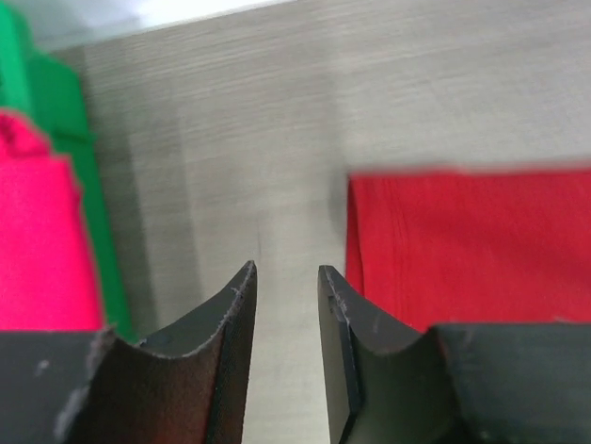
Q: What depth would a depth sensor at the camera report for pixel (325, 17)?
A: Roughly 209 millimeters.
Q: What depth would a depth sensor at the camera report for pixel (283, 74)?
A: Roughly 214 millimeters.
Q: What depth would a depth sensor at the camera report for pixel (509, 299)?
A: Roughly 203 millimeters.
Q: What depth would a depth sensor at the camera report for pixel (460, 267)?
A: Roughly 206 millimeters.
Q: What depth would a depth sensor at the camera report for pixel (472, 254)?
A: Roughly 204 millimeters.
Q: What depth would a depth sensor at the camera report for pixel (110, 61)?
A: Roughly 228 millimeters.
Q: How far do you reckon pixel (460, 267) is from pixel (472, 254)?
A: Roughly 10 millimeters.
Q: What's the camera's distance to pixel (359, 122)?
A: Roughly 210 millimeters.
